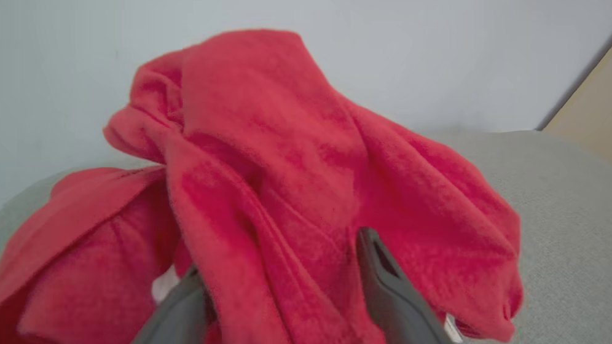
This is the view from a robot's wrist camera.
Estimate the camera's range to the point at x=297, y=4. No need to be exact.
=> Estimated at 37 centimeters.
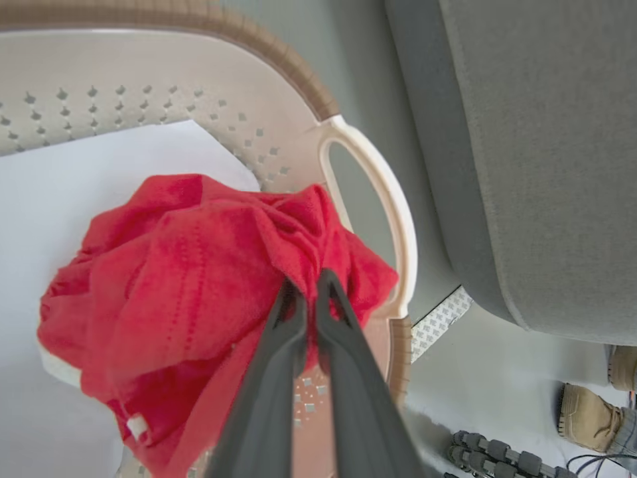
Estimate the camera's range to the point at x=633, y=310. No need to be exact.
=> Estimated at 28 centimeters.
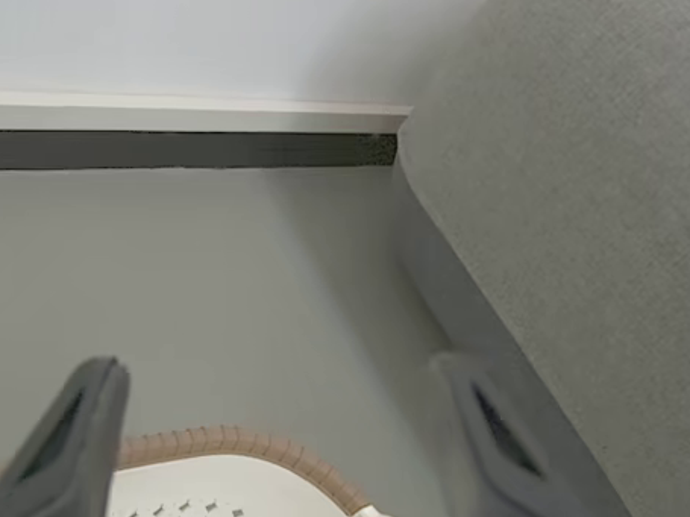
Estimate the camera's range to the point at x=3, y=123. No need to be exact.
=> Estimated at 52 centimeters.
